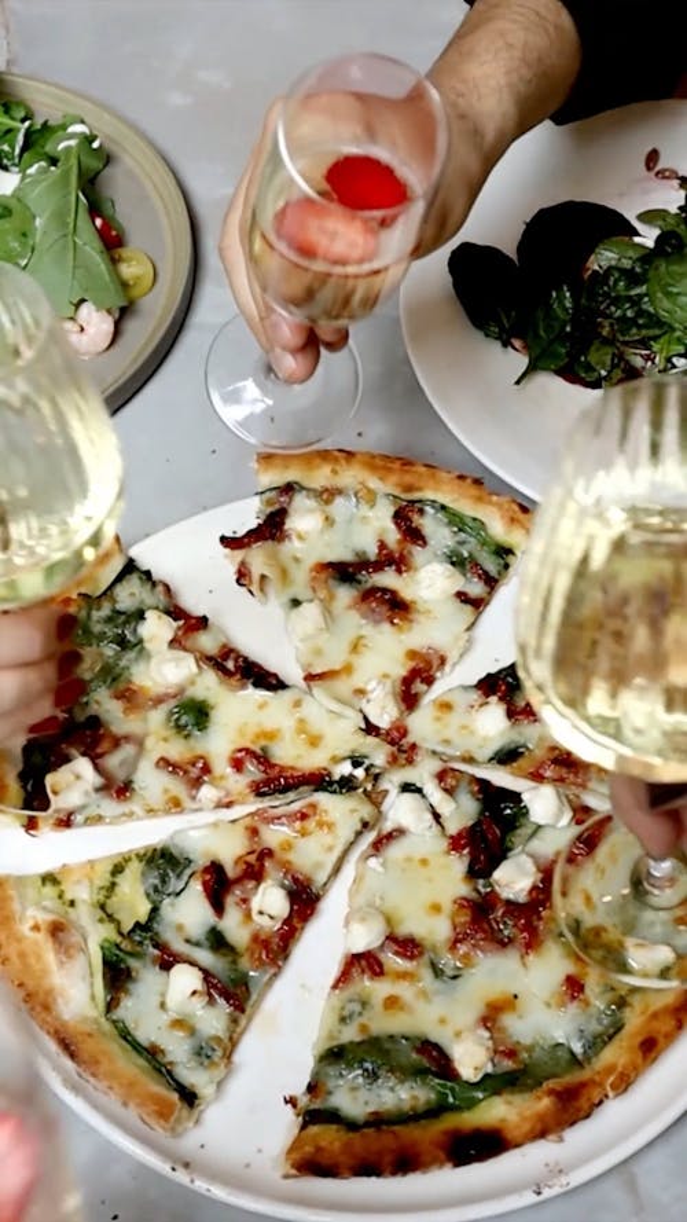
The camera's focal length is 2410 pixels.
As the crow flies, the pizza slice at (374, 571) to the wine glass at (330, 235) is 0.203m.
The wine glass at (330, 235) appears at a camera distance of 0.959m.
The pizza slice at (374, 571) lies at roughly 1.113m from the camera.
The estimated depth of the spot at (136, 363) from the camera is 1.132m.
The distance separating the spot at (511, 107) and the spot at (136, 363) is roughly 0.210m.
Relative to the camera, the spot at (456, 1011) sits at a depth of 1.006m.
